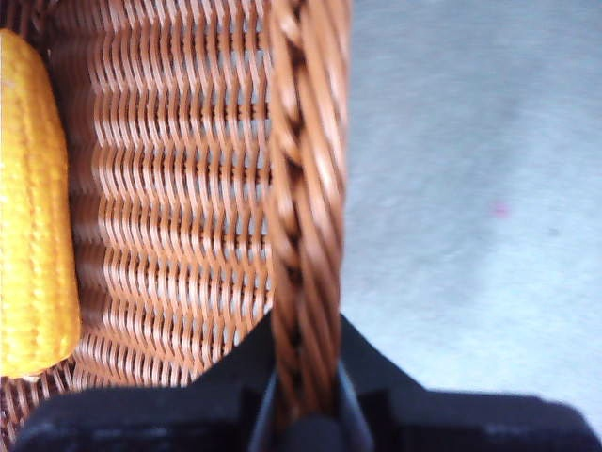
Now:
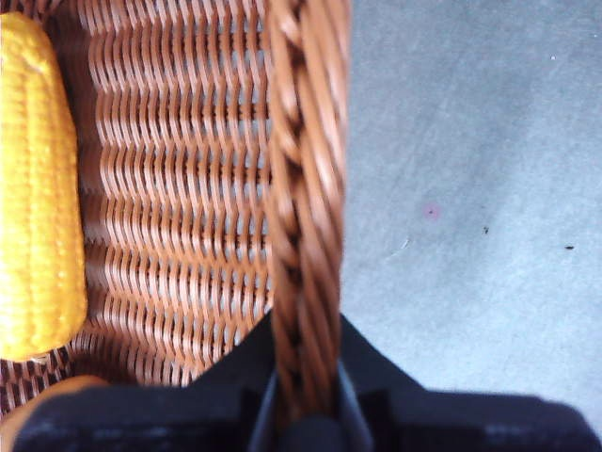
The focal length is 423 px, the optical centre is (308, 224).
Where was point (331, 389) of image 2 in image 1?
on the gripper
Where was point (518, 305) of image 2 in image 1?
[578, 309]
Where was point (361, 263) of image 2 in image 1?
[422, 258]
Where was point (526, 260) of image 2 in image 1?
[590, 264]
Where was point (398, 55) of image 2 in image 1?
[479, 47]
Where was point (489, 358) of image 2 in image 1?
[544, 361]
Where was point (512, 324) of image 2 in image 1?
[570, 328]
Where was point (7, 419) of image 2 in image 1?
hidden
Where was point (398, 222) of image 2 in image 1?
[463, 219]
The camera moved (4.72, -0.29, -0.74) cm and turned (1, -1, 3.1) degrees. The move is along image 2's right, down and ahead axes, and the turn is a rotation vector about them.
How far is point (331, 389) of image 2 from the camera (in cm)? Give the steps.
In image 1: it moves with the camera, so can't triangulate
Estimated depth ≈ 9.0 cm
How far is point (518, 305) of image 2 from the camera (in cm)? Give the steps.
In image 1: (578, 309)
Lens distortion: small
Corrected for the turn = (578, 309) rotated by (-1, 1, -3.1) degrees = (594, 303)
Shift in x = 594 - 518 = 76 px
Pixels from centre = 594 - 308 = 286 px
Depth = (focal length * move right - pixels from centre * move ahead) / shift = (423 * 4.72 - 286 * (-0.74)) / 76 = (1996.56 - (-211.64)) / 76 = 2208.2 / 76 = 29.1 cm
